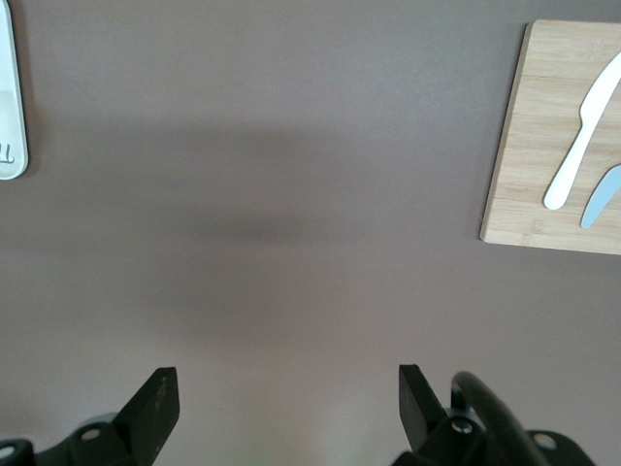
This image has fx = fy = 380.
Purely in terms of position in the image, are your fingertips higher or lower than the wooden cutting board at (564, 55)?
lower

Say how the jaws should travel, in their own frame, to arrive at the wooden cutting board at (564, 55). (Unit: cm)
27.1 cm to the right, 21.6 cm up, 24.1 cm forward

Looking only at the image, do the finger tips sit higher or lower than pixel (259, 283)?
lower

